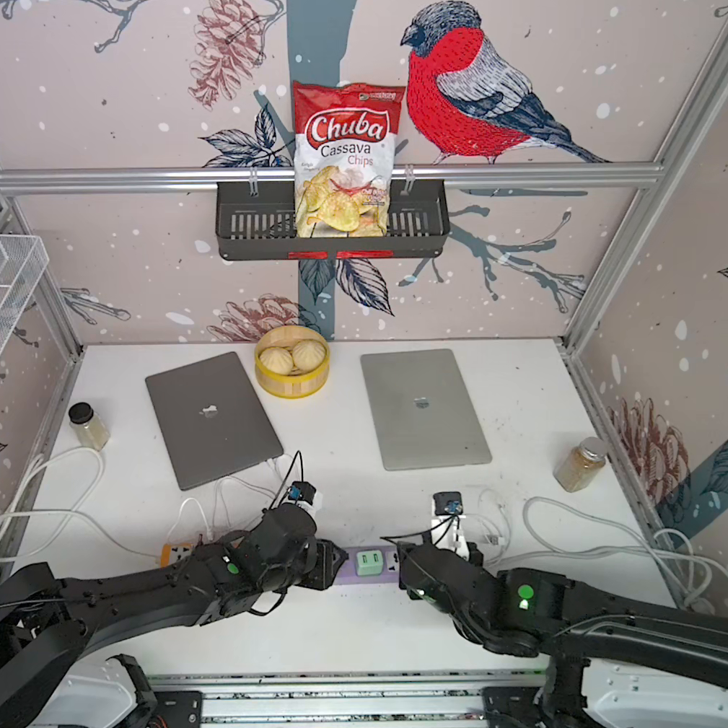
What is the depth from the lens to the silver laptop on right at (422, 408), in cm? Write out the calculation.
Actual size ≈ 21.6 cm
Opposite edges: (373, 418), (470, 399)
Size in pixels = sqrt((470 - 373)^2 + (418 - 399)^2) = 99 px
Focal length ≈ 520 px
Distance = focal length * actual size / size in pixels = 520 * 21.6 / 99 = 113.5 cm
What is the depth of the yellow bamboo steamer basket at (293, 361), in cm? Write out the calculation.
Actual size ≈ 16.3 cm
Opposite edges: (255, 361), (331, 361)
Size in pixels = 331 - 255 = 76 px
Distance = focal length * actual size / size in pixels = 520 * 16.3 / 76 = 111.5 cm
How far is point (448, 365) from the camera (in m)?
1.19
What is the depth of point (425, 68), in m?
0.85
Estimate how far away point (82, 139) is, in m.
0.92
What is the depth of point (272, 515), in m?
0.65
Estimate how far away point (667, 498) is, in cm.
98.0
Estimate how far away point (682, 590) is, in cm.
86.6
